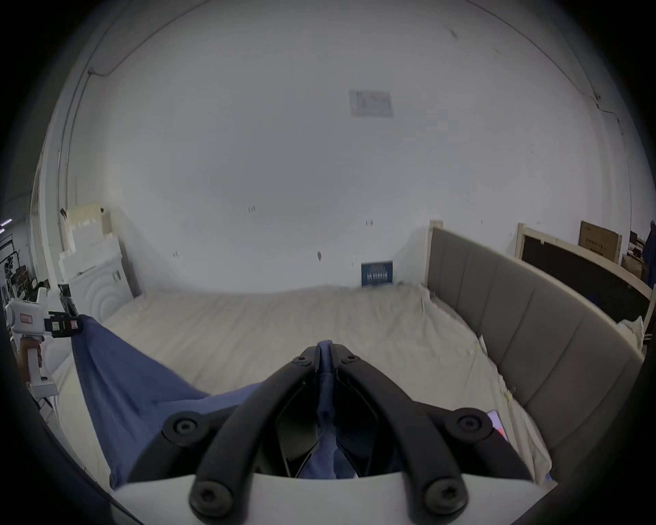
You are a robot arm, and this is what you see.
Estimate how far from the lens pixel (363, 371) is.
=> 7.5cm
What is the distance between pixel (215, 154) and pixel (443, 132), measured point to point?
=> 126.5cm
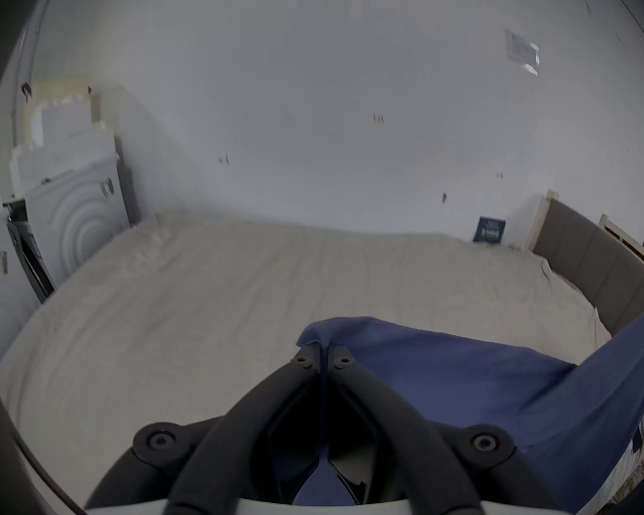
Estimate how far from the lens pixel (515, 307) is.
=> 55.6cm
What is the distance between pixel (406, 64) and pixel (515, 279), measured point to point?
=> 91.3cm
